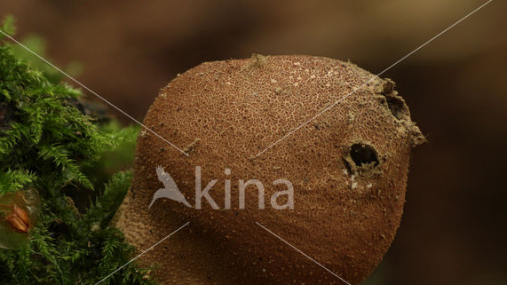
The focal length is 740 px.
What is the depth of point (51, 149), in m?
0.092
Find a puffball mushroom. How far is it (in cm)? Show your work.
Location: (308, 159)
Edge pixels: (140, 265), (401, 98)
Apparent span = sqrt((401 - 140)^2 + (265 - 98)^2) = 310 px
Physical span: about 3.5 cm
Distance = focal length * physical span / apparent span = 740 * 3.5 / 310 = 8.4 cm
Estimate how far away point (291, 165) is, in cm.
8.0
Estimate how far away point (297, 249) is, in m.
0.082
